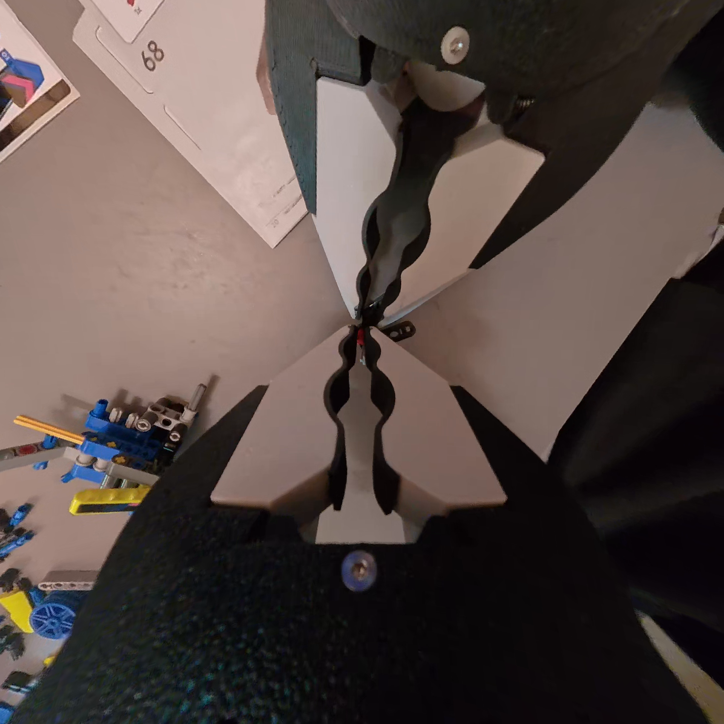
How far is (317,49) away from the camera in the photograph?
75mm

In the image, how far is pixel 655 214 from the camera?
18.0 centimetres

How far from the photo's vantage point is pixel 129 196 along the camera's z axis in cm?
14.2

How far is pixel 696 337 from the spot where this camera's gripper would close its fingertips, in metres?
0.241

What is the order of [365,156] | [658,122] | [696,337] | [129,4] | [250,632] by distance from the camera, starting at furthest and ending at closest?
[696,337] > [658,122] > [129,4] > [365,156] > [250,632]

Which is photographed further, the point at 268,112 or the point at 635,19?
the point at 268,112

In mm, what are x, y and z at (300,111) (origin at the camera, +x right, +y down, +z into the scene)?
(-17, -72, 87)

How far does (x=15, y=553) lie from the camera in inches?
7.90

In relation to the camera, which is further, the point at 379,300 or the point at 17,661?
the point at 17,661

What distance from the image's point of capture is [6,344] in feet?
0.512

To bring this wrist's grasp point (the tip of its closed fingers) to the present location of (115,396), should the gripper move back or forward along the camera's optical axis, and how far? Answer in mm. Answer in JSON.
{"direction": "forward", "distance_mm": 21}

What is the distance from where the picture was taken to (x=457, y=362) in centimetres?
19.7

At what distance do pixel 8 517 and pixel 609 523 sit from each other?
16.50 inches

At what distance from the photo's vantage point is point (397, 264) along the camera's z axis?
170 mm

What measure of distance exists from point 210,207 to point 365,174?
0.092m

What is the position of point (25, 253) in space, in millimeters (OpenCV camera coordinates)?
(-159, -51, 143)

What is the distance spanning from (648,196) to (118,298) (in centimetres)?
29.8

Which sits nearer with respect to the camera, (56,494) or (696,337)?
(56,494)

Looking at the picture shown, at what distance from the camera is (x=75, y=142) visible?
0.433 ft

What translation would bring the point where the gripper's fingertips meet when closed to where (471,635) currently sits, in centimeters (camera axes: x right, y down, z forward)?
(1.6, 5.3, -10.9)

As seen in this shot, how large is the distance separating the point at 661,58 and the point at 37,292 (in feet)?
0.788

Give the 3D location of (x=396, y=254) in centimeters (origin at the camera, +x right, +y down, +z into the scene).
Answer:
(1.9, -6.0, 16.8)

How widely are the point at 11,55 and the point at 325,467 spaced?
0.201m

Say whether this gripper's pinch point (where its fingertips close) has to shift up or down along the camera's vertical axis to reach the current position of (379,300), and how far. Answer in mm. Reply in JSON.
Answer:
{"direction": "up", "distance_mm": 21}

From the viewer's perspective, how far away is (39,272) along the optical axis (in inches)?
5.79

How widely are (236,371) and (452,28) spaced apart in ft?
0.546

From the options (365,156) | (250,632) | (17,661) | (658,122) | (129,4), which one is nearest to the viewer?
(250,632)
